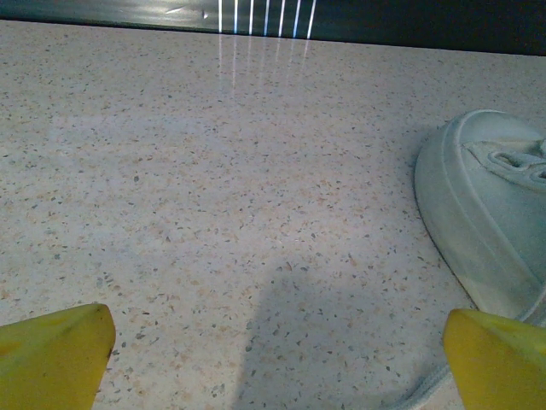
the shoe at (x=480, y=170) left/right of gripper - right
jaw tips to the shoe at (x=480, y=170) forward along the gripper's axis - 15.4 cm
